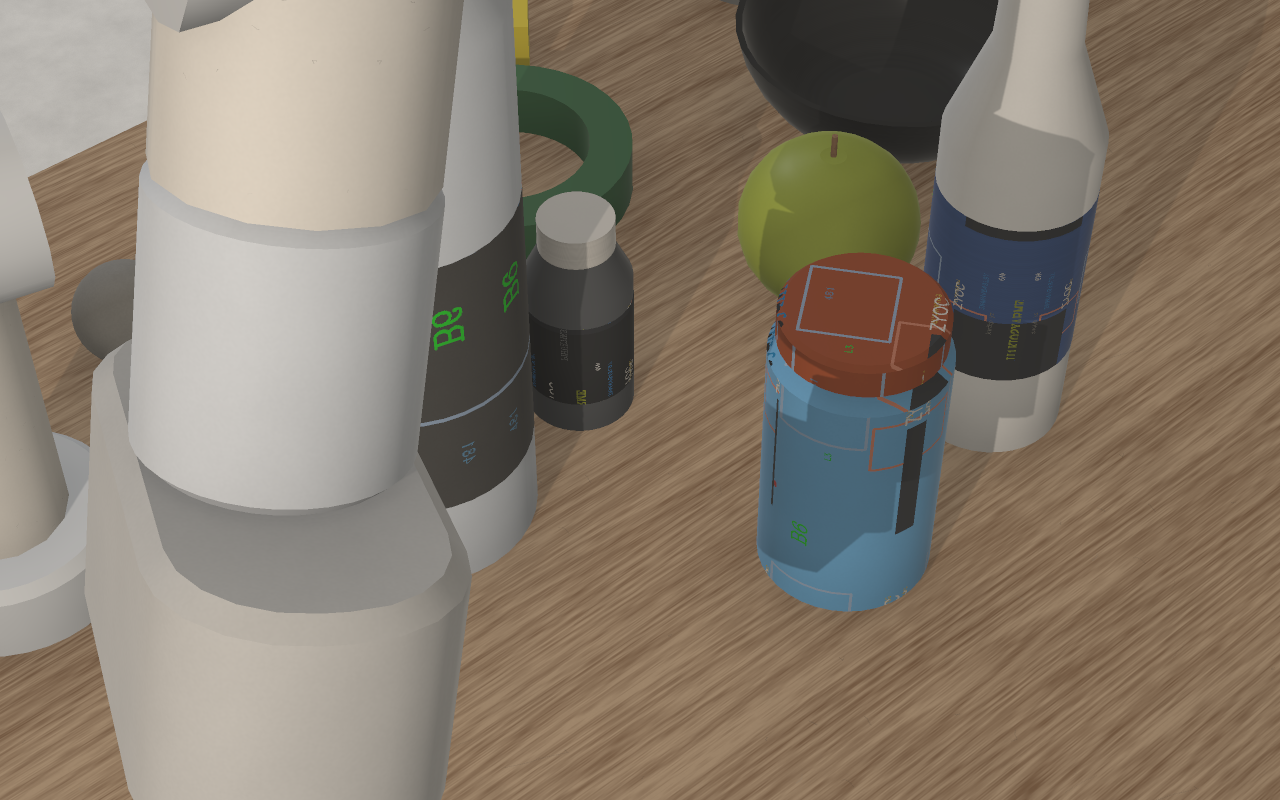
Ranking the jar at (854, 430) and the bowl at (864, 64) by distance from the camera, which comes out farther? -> bowl
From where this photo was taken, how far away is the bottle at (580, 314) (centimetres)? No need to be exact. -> 85
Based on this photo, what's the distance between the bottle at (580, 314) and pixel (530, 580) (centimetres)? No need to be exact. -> 10
